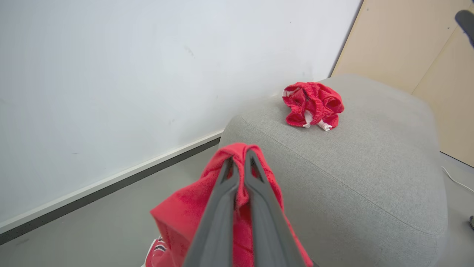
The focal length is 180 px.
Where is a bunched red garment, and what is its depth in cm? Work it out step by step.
Location: (313, 104)
Endpoints: (310, 126), (315, 82)
Apparent span = √((315 - 310)² + (126 - 82)²) = 44 px
True span ≈ 11.1 cm
Depth = focal length × true span / apparent span = 180 × 11.1 / 44 = 45.4 cm
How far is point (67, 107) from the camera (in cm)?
39.6
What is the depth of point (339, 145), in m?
0.439
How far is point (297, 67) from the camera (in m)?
1.071
